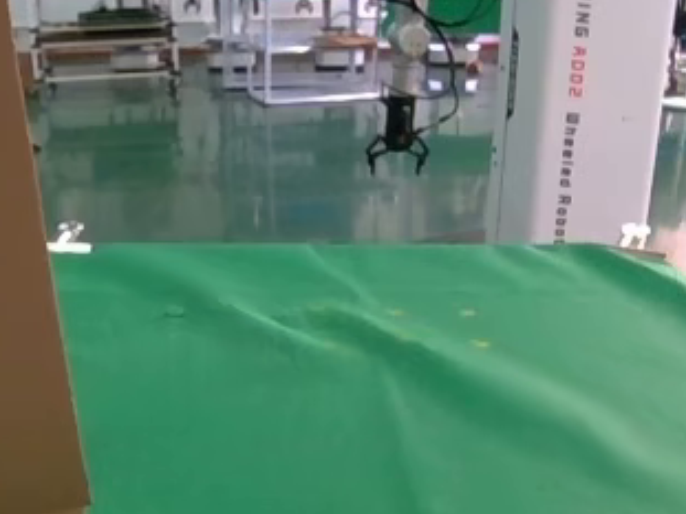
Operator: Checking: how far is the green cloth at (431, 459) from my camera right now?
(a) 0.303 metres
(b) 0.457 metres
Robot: (b)
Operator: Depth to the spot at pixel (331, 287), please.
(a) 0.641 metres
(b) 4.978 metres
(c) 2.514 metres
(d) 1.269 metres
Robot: (a)
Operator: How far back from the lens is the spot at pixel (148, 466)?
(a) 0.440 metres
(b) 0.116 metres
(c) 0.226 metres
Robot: (a)
